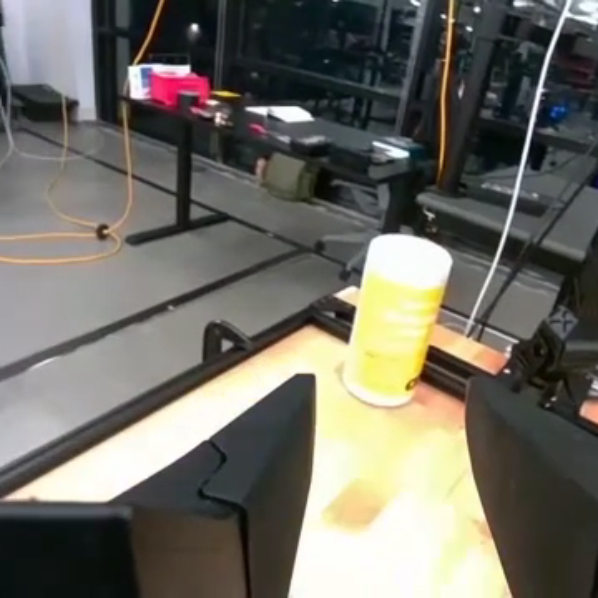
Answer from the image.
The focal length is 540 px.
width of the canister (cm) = 10.2
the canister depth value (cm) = 67.9
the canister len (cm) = 23.7
